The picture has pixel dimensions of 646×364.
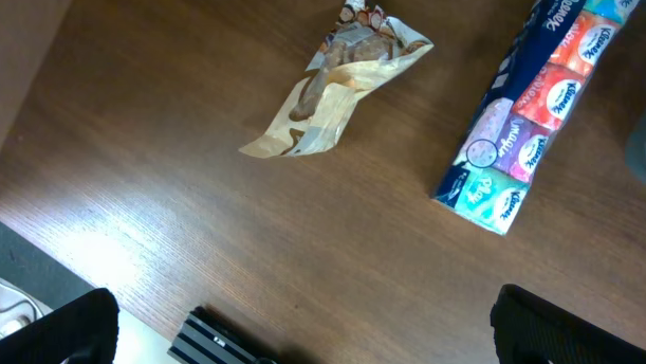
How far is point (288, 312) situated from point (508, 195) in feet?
0.895

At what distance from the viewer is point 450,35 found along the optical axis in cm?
38.3

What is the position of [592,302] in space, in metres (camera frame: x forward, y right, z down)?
(0.359, 0.285, 0.127)

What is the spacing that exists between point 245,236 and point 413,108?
248 mm

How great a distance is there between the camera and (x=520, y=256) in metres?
0.370

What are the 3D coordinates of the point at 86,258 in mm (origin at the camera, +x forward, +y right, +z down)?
(449, -315, 102)

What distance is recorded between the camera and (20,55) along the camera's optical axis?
0.436m

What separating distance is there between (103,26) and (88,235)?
27.6 centimetres

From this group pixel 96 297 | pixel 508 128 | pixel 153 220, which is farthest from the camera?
pixel 153 220

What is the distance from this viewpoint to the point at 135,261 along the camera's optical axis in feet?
1.438

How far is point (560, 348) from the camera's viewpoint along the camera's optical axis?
69 millimetres

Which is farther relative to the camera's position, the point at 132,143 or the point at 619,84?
the point at 132,143

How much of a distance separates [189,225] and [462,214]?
0.317 metres

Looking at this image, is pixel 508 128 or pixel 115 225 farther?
pixel 115 225

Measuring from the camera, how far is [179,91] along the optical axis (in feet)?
1.418

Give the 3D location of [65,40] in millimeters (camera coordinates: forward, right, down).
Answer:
(458, -347, -190)

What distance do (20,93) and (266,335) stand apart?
1.513ft

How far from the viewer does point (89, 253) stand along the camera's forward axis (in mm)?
449

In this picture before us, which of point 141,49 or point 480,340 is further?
point 141,49

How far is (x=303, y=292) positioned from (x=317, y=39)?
0.299 meters

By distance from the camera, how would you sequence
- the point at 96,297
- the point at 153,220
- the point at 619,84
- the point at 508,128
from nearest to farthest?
the point at 96,297 < the point at 508,128 < the point at 619,84 < the point at 153,220

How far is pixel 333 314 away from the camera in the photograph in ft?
1.311

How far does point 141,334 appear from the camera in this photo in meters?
0.435
